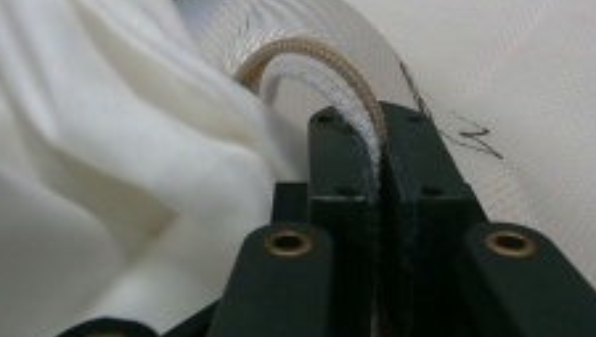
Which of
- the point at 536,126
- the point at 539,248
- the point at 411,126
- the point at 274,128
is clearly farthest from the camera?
the point at 536,126

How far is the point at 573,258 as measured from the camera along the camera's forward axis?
0.616ft

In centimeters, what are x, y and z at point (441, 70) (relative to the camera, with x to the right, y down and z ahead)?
(6.7, -4.6, 26.5)

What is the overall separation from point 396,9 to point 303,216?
0.244 meters

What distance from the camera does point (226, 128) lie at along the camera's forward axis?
12.7 centimetres

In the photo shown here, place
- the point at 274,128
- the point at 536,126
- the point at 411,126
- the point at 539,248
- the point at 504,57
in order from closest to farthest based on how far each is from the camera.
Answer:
the point at 539,248 < the point at 411,126 < the point at 274,128 < the point at 536,126 < the point at 504,57

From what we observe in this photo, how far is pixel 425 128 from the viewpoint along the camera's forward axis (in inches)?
3.88

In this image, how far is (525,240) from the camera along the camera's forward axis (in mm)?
72

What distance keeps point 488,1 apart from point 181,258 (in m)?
0.233

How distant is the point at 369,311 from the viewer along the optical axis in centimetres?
8.5

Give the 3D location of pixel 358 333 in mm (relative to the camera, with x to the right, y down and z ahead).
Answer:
(9, 23, 84)

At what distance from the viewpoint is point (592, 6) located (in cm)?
28.7

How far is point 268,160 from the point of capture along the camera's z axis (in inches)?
4.88

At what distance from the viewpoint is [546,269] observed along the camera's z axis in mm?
67

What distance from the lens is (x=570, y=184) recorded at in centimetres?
20.9

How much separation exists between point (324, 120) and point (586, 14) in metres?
0.235

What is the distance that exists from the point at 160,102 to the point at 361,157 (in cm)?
5.6

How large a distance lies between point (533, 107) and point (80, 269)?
0.619ft

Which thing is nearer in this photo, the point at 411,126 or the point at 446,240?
the point at 446,240

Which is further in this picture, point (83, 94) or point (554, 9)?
point (554, 9)

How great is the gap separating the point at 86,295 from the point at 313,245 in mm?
94

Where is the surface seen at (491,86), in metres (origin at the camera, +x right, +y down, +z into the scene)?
(0.087, -0.037, 0.253)

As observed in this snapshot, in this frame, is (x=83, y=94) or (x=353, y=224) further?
(x=83, y=94)
